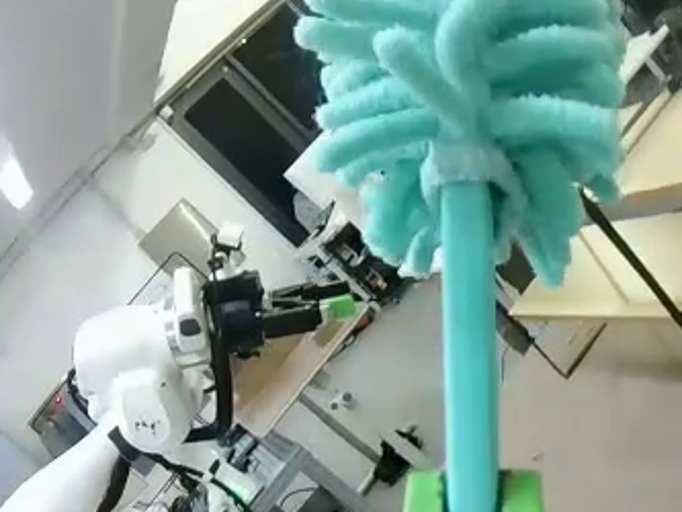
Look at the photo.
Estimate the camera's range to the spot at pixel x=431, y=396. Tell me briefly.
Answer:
3738 millimetres or so.
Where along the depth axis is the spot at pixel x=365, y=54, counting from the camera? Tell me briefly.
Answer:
Depth: 143 millimetres.
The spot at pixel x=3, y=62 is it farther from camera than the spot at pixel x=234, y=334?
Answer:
Yes.
